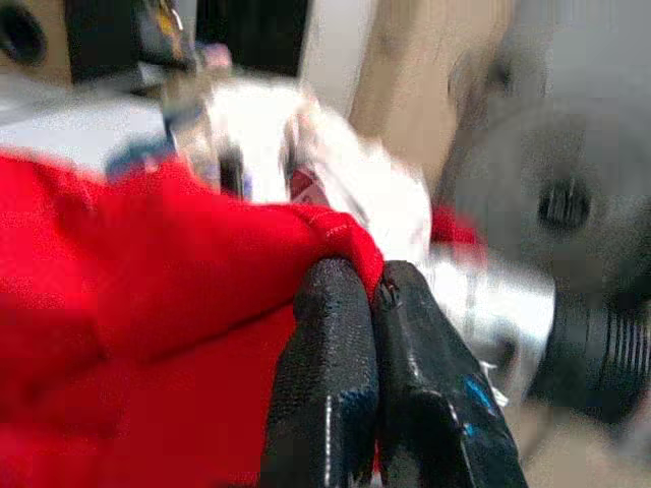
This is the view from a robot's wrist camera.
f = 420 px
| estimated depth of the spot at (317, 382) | 6cm |
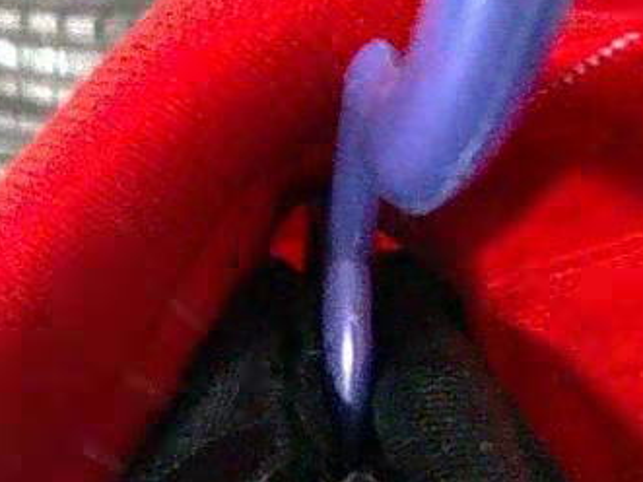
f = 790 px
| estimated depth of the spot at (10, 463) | 6cm |
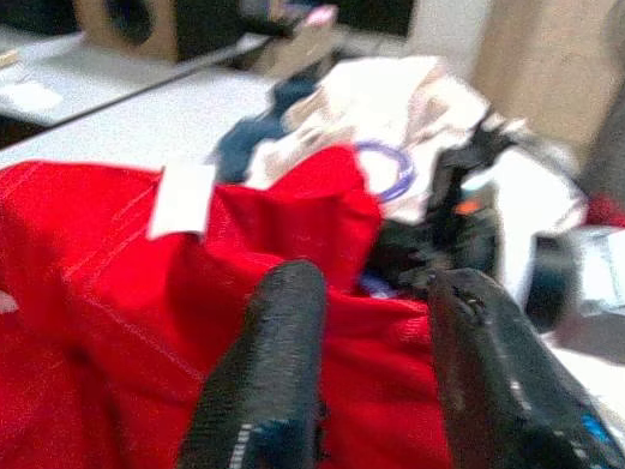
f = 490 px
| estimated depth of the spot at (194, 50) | 95cm |
